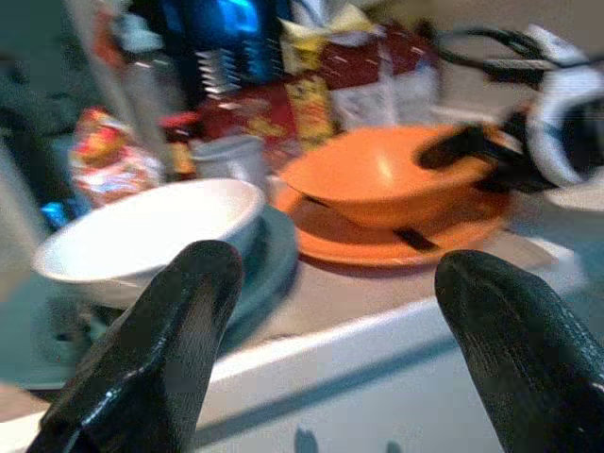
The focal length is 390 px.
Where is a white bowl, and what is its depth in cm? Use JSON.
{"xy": [108, 254], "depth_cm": 31.1}
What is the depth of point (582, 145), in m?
0.236
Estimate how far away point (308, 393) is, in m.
0.272
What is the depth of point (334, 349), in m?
0.245
